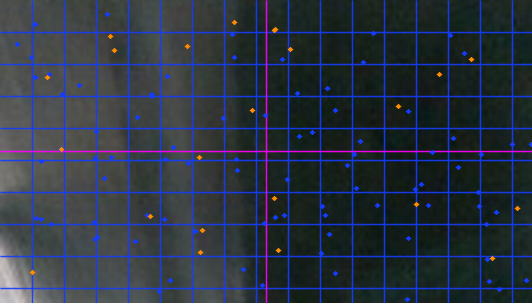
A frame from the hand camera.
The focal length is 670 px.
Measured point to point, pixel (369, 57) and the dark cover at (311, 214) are 0.010m apart.
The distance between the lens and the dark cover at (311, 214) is 0.042m.
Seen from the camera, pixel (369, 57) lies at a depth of 0.039m.
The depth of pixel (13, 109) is 0.070m.
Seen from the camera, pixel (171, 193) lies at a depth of 0.044m.
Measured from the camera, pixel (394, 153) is 0.042m away.
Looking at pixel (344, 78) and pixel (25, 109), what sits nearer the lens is pixel (344, 78).
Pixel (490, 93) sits 0.042m from the camera.
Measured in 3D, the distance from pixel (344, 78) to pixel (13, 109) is 0.044m.
